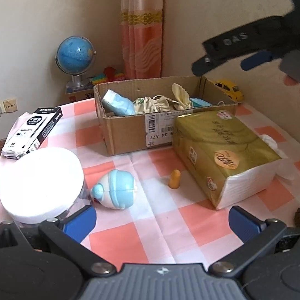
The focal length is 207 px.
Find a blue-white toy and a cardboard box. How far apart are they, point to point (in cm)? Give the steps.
Blue-white toy: at (116, 190), depth ≈ 21.6 cm
Cardboard box: at (126, 136), depth ≈ 29.4 cm
Gap across the image ≈ 6.6 cm
Depth gap = 29.4 - 21.6 = 7.8 cm
Straight-line distance = sqrt(gap across the image^2 + depth gap^2) = sqrt(6.6^2 + 7.8^2) = 10.2 cm
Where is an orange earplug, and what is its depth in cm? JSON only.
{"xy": [174, 179], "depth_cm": 26.1}
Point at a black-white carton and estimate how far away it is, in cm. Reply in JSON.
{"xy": [32, 129], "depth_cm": 33.7}
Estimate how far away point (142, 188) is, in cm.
26.8
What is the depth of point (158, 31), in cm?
78.8
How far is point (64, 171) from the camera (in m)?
0.19
